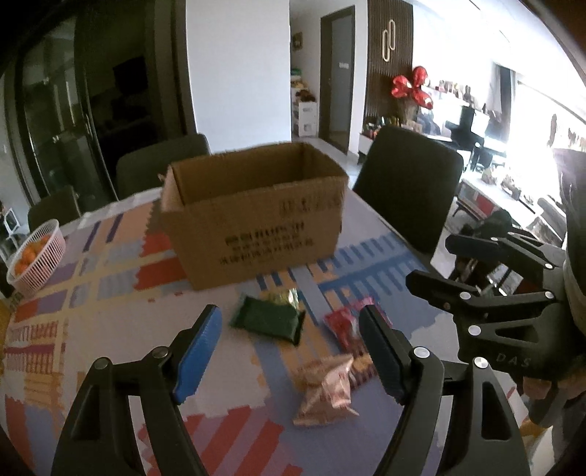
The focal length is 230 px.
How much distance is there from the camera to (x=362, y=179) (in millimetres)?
828

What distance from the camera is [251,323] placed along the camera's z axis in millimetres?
262

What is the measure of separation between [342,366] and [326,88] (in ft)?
12.132

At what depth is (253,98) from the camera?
44.15 inches

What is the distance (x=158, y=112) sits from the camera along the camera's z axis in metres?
1.139

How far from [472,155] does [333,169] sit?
12.089 ft

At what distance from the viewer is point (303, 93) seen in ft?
9.852

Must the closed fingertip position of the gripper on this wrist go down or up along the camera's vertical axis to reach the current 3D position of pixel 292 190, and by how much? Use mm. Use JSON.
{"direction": "up", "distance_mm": 101}

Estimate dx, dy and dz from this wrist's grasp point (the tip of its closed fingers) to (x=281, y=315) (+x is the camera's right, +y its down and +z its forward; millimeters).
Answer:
(-11, 50, 146)

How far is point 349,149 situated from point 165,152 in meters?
2.474

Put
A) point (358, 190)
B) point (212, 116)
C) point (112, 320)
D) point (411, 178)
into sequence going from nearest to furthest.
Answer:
point (112, 320) → point (411, 178) → point (358, 190) → point (212, 116)

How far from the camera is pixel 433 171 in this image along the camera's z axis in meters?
0.590

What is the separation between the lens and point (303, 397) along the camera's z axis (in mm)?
213

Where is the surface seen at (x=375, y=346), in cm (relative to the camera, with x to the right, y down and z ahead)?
(3.8, 4.3, 8.8)

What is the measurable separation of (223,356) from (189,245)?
143 mm

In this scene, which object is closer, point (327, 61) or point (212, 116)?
point (212, 116)

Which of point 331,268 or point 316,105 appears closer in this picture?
point 331,268

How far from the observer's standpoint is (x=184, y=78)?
89.0 cm

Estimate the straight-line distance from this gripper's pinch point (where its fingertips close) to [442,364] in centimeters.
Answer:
9.0

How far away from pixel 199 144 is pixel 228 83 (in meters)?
0.684

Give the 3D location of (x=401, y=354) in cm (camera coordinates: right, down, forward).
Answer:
(4.3, 4.1, 7.2)

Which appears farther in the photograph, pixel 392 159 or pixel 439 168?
pixel 392 159

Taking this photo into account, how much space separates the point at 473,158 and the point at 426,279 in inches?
153.00

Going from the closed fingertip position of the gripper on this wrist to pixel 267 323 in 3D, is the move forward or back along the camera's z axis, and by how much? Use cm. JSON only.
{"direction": "forward", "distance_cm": 13.5}

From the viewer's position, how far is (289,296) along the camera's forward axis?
29.8cm

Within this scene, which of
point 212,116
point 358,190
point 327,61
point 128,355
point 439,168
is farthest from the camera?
point 327,61

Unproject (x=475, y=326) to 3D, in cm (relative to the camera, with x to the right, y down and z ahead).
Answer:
(8.6, 3.6, 7.4)
